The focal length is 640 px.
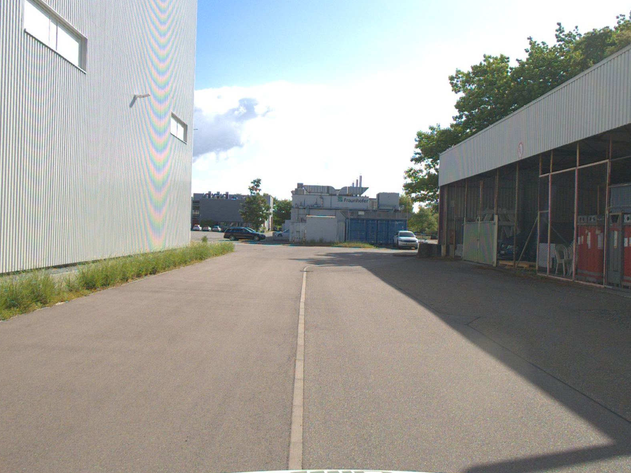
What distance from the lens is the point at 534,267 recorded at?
23673 mm

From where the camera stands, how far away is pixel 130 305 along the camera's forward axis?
11.6m

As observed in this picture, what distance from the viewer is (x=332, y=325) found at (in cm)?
1043

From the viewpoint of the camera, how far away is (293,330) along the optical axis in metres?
9.78

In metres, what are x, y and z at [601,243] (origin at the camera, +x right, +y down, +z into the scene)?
(7.83, 0.18, 17.76)

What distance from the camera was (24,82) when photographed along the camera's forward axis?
15.2 meters

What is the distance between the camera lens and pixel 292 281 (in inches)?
760

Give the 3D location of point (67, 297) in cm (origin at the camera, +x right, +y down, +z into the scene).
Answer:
(-444, 104, 1148)

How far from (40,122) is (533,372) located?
13.7 metres

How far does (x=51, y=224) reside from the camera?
16965 millimetres

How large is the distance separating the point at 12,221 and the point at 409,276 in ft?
39.6

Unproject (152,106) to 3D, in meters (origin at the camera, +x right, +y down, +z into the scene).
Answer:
(-6.98, -5.31, 27.36)

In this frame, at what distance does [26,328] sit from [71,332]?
646mm

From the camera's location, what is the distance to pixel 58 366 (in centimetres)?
667

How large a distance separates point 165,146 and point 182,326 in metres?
21.7

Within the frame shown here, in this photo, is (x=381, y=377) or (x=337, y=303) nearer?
(x=381, y=377)

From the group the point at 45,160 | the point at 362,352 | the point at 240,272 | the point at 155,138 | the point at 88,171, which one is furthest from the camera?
the point at 155,138

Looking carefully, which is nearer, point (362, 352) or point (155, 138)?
point (362, 352)

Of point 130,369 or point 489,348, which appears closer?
point 130,369

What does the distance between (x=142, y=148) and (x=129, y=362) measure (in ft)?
65.8

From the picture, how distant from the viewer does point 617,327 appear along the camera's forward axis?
10.2 metres

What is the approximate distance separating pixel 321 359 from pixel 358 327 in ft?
8.34

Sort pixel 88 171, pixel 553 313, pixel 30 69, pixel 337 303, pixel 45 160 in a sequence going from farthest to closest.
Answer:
pixel 88 171 > pixel 45 160 > pixel 30 69 > pixel 337 303 > pixel 553 313
